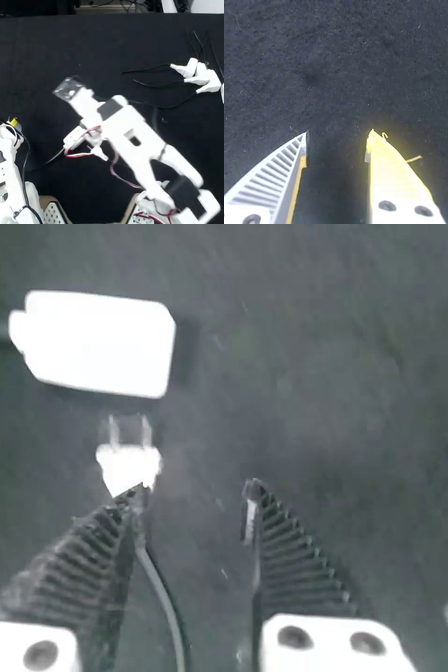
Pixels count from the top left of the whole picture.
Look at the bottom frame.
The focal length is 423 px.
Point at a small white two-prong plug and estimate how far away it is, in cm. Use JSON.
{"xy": [129, 463], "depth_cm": 17.7}
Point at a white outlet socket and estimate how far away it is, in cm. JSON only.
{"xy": [96, 344], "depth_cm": 14.7}
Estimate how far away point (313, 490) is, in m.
0.181
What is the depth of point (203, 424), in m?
0.173
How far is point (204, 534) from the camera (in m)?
0.188
